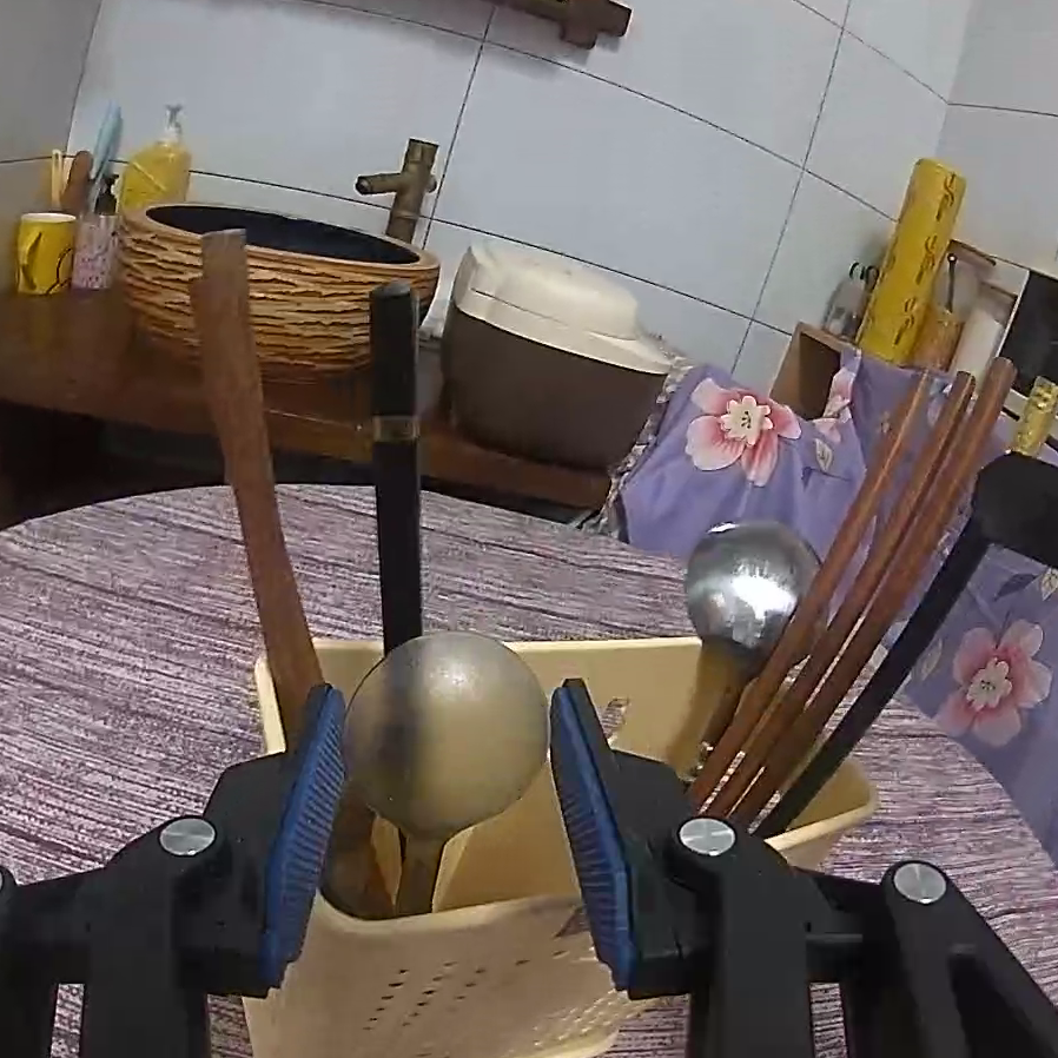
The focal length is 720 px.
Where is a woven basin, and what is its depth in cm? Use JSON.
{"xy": [313, 276], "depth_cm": 65.8}
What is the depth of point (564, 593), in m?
0.503
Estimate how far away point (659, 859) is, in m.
0.075
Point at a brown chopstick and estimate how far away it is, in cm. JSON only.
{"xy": [811, 610], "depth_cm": 18.2}
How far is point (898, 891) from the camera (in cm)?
6.1
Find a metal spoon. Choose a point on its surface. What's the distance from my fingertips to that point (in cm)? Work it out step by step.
Where the fingertips would meet: pixel (448, 705), depth ≈ 13.1 cm
Metal spoon: pixel (444, 733), depth ≈ 11.1 cm
Forward = object depth - fingertip depth = 11.1 - 13.1 = -2.0 cm
Right of the fingertips ≈ -0.1 cm
Down from the fingertips ≈ 0.0 cm
Total distance = √(forward² + right² + down²) = √((-2.0)² + (-0.1)² + 0.0²) = 2.0 cm
